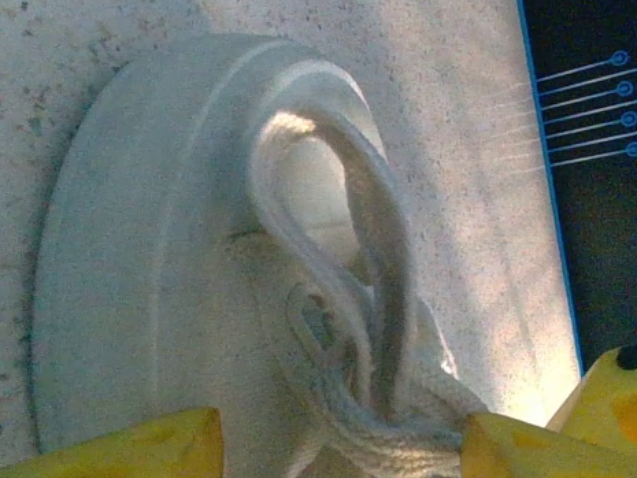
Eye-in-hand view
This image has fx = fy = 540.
how far apart the shoe @ x=144, y=260 and the surface at x=591, y=132
I need it in centimetres.
68.9 cm
how far apart the surface at x=125, y=317 and the surface at x=258, y=340
I need it in centimetres.
2.4 cm
how far apart the surface at x=229, y=111 and the surface at x=3, y=334
I need it in centimetres.
6.3 cm
how far apart the surface at x=536, y=367 and the surface at x=588, y=66
I need it in centimetres.
41.0 cm
